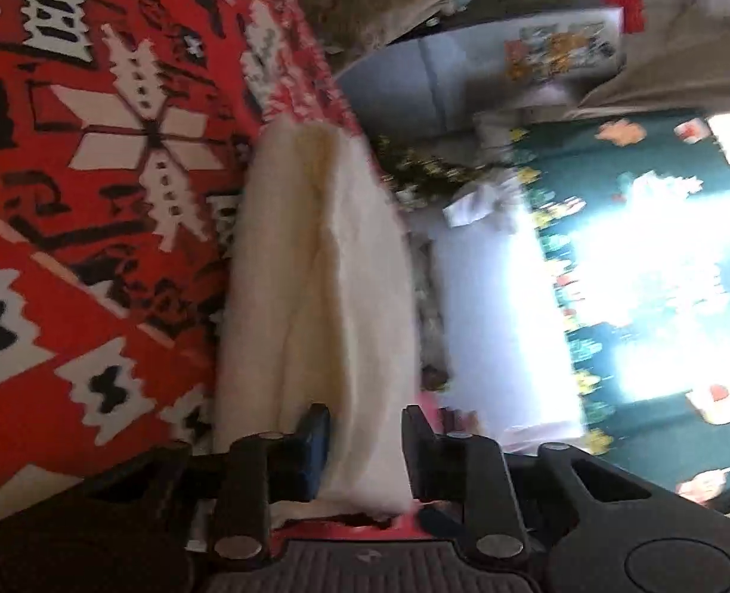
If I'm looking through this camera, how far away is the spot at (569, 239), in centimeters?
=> 132 centimeters.
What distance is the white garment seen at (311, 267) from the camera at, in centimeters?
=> 19 centimeters.
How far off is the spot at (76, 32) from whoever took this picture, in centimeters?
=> 11 centimeters.
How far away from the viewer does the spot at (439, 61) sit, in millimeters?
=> 1498 millimeters.
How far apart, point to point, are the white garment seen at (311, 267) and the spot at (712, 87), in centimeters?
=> 223 centimeters.
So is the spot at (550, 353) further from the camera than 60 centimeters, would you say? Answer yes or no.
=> Yes.
